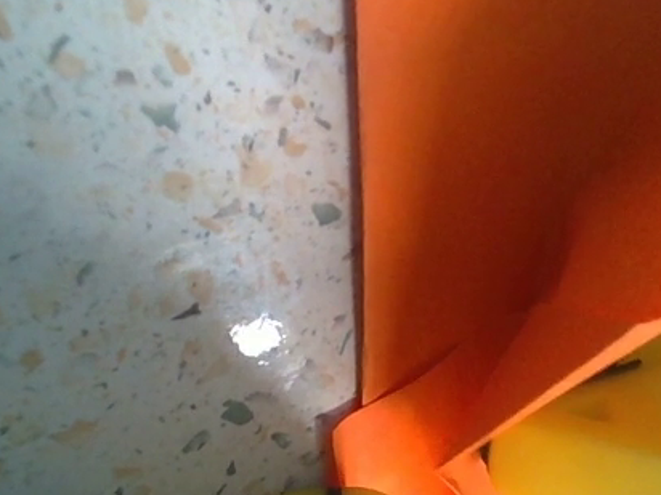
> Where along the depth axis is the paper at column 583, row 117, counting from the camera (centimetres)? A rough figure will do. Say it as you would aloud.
Eight centimetres.
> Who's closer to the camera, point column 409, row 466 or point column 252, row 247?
Point column 252, row 247.
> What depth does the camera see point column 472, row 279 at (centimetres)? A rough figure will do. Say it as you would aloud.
Nine centimetres.
